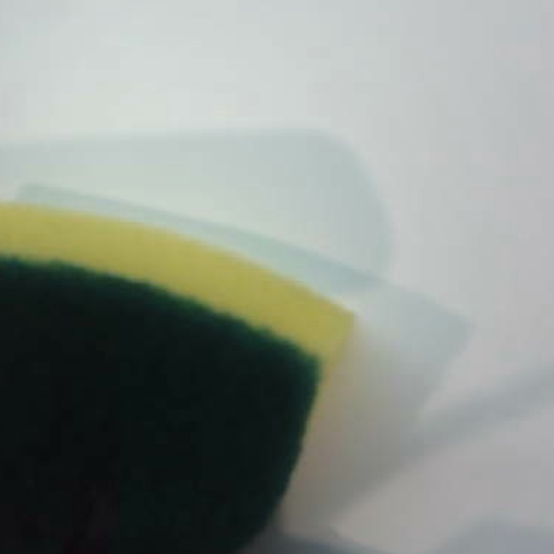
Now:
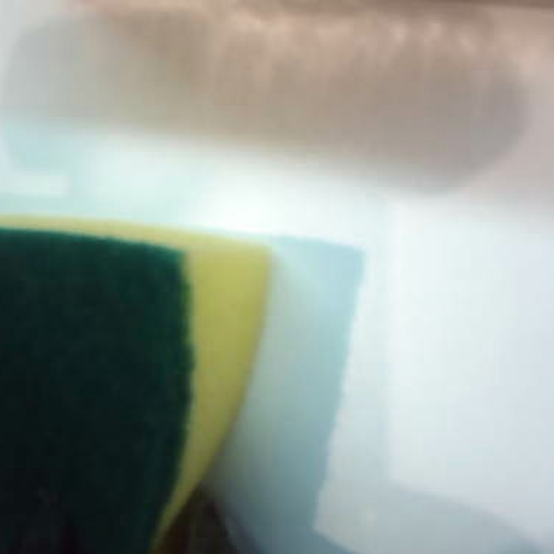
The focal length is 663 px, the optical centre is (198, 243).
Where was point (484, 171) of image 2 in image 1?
out of view
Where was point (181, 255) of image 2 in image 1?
moved
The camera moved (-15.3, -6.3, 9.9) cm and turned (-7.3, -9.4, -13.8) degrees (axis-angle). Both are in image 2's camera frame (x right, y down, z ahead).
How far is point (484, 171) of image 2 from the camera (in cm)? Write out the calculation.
Match in image 1: out of view, so can't triangulate
Estimated depth ≈ 8.3 cm
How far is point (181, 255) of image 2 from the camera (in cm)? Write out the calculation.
Match in image 1: it moved, so can't triangulate
Estimated depth ≈ 8.6 cm
